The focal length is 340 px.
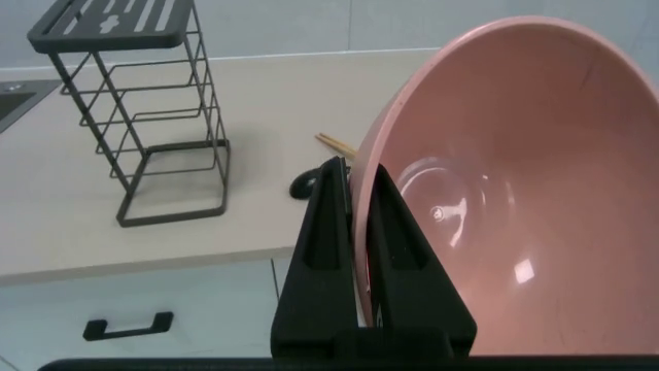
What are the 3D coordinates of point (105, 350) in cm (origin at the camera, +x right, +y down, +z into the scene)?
(-31.4, 22.6, 47.8)

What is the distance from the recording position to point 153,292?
0.401m

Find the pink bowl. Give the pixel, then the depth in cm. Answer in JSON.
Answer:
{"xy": [516, 206], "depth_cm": 16.9}

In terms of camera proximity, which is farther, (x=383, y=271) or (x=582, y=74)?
(x=582, y=74)

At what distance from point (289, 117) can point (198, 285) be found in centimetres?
30.3

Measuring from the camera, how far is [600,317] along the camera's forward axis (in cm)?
14.5

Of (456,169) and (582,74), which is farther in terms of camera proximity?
(456,169)

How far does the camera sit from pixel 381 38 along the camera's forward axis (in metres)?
0.823

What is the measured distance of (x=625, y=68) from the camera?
0.379 ft

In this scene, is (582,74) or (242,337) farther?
(242,337)

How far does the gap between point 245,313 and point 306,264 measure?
41.2cm

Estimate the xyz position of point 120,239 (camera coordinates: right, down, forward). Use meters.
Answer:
(-0.225, 0.053, 0.368)

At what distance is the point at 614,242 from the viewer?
149mm

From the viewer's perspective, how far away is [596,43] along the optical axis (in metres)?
0.110

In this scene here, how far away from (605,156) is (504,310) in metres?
0.081

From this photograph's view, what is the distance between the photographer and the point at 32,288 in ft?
1.214

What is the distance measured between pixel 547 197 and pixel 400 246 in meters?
0.121

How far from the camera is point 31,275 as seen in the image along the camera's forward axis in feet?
1.123
